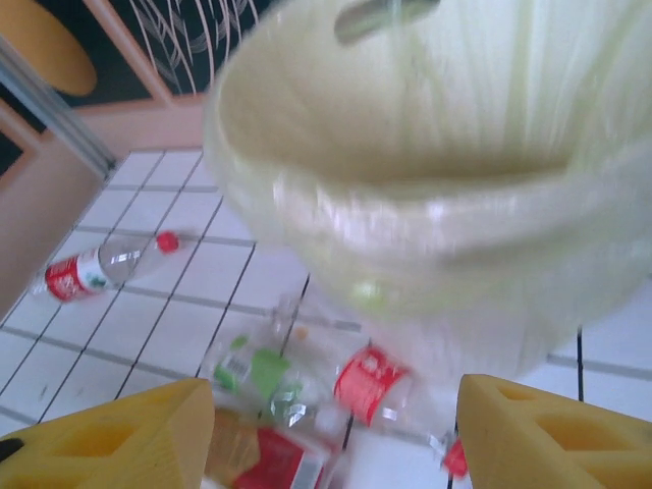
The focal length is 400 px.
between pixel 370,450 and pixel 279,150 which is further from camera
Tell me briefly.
Looks like pixel 370,450.
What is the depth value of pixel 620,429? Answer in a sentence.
I'd estimate 64 mm.
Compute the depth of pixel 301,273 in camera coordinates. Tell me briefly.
Estimated at 523 mm.
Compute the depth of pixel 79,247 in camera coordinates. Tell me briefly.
Depth: 697 mm.
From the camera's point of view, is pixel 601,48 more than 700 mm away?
no
